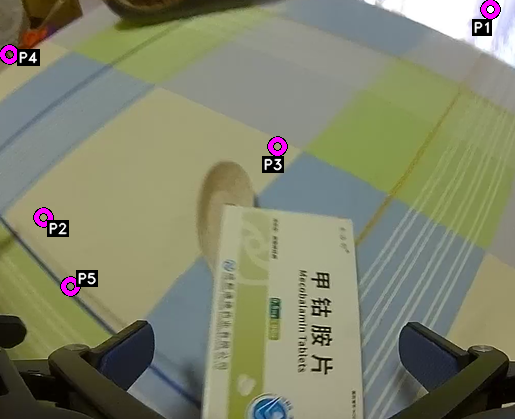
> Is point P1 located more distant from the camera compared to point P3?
yes
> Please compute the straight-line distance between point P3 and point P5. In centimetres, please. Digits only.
16.9
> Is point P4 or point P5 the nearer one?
point P5
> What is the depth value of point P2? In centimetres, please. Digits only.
24.0
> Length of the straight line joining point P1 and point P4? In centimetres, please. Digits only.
136.8
